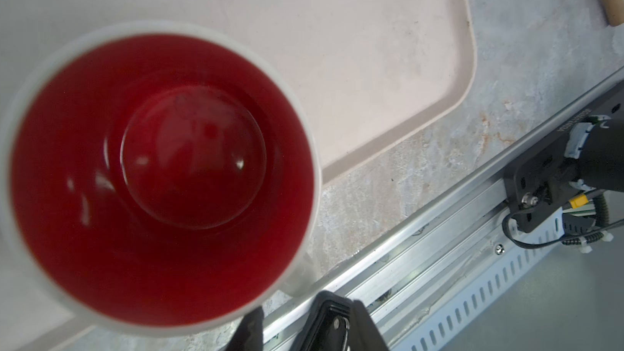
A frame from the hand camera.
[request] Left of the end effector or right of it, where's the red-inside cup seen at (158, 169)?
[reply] It's left for the red-inside cup seen at (158, 169).
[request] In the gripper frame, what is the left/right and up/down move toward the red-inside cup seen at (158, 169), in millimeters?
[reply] Shift 73 mm to the left and 28 mm up.
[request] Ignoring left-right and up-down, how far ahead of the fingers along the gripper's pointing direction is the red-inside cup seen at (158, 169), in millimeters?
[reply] Close to 59 mm.
